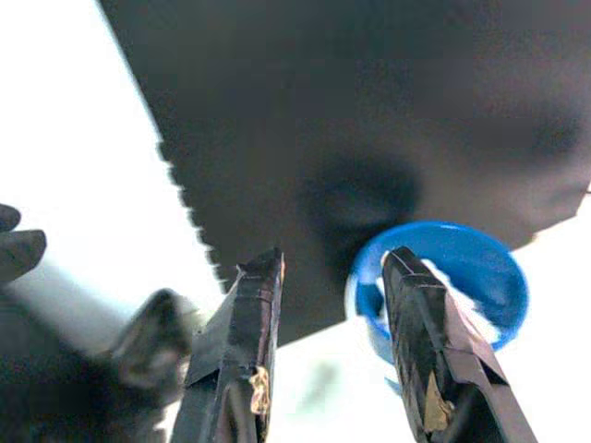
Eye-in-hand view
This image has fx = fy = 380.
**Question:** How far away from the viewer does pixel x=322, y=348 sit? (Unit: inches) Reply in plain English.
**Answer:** The range from the camera to pixel x=322, y=348 is 32.6in.

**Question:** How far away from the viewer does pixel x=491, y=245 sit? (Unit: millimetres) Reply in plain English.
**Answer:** From the lens, pixel x=491, y=245 is about 655mm away.

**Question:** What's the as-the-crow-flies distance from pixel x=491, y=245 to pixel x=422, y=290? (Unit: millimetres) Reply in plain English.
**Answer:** Pixel x=422, y=290 lies at a distance from pixel x=491, y=245 of about 656mm.

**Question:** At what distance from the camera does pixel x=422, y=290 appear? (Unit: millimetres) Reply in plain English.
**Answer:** From where the picture was taken, pixel x=422, y=290 is about 82mm away.

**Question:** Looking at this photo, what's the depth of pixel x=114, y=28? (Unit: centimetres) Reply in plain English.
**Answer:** The range from the camera to pixel x=114, y=28 is 36.7cm.

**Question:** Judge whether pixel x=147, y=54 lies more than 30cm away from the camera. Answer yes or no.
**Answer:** Yes

